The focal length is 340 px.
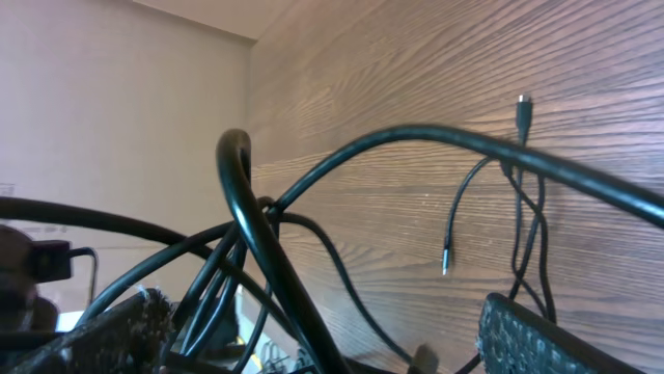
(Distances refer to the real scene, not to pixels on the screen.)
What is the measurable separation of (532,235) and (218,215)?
2.788 feet

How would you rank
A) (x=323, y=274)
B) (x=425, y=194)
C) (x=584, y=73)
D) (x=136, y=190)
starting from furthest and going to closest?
(x=136, y=190) > (x=323, y=274) > (x=425, y=194) > (x=584, y=73)

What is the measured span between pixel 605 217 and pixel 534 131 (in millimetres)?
95

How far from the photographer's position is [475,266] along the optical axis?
1.181ft

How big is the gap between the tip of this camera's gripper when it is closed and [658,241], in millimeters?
278

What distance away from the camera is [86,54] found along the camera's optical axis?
0.822 meters

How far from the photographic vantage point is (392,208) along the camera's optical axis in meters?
0.473

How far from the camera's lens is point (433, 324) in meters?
0.404

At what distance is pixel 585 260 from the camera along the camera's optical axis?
0.905 feet

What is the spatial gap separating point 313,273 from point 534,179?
43.7 centimetres

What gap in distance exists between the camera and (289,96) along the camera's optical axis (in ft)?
2.555

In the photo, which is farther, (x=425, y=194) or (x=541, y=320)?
(x=425, y=194)

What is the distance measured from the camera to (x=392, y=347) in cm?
45.7

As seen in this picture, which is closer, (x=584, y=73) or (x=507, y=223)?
(x=584, y=73)

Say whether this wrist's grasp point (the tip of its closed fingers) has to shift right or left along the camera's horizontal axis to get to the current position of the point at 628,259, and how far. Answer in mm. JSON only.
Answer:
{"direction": "right", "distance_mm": 227}

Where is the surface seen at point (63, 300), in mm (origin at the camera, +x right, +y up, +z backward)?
(-601, -262, -755)

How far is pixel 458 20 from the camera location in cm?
39.5

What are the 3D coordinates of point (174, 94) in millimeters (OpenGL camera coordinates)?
(-432, 255, -938)

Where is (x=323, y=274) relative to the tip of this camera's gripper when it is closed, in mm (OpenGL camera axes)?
(-10, -129, -522)

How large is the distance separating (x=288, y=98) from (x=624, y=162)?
2.111ft

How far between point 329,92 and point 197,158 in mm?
514

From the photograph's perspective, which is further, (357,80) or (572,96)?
(357,80)

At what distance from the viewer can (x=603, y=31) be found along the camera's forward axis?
0.273m

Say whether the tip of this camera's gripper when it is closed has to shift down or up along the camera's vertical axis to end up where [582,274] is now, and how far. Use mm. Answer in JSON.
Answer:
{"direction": "down", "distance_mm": 40}

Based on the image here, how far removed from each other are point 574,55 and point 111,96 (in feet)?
3.142

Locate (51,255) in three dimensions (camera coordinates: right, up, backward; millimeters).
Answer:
(-183, -46, -219)

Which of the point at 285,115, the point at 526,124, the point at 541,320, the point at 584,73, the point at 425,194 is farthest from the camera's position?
the point at 285,115
